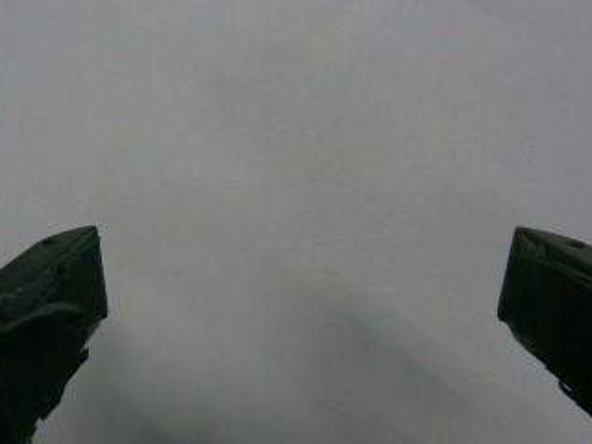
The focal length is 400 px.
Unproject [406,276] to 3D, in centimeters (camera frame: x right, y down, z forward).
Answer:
(3.9, 1.9, 14.7)

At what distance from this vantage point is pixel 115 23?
0.575ft

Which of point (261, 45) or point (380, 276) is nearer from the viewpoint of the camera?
point (380, 276)

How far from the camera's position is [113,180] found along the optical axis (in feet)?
0.496

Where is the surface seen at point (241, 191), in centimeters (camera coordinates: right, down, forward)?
(-2.1, -1.2, 15.3)

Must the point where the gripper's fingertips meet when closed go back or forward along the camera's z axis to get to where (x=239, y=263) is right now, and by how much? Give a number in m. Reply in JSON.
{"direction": "forward", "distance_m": 0.032}

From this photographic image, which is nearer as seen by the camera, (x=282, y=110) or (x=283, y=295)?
(x=283, y=295)

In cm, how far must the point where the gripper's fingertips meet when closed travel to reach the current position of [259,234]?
3.8

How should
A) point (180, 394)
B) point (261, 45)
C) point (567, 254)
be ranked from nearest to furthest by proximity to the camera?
point (567, 254) → point (180, 394) → point (261, 45)

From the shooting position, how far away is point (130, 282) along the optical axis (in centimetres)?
13.9

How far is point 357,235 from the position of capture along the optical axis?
0.151m

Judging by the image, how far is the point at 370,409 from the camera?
133 millimetres

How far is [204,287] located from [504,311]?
0.092 meters

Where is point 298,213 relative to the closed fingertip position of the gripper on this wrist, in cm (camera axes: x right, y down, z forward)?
(0.2, -1.0, 3.9)

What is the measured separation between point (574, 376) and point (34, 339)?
0.093 meters

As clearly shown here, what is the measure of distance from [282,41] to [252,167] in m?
0.063

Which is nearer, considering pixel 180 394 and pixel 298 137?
pixel 180 394

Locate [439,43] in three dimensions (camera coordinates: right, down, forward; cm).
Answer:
(6.3, -7.9, 18.2)

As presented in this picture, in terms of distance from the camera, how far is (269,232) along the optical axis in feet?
0.488

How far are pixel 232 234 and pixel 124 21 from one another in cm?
11.4

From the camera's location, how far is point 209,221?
0.149 metres

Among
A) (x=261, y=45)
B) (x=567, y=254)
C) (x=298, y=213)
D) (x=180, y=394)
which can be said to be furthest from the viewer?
(x=261, y=45)

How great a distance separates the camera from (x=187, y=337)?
0.443 ft

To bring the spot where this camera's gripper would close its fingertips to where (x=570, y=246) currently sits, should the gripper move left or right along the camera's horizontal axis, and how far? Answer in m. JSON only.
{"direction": "right", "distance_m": 0.052}

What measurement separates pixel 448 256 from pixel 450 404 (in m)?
0.050

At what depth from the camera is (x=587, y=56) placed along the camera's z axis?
0.606 feet
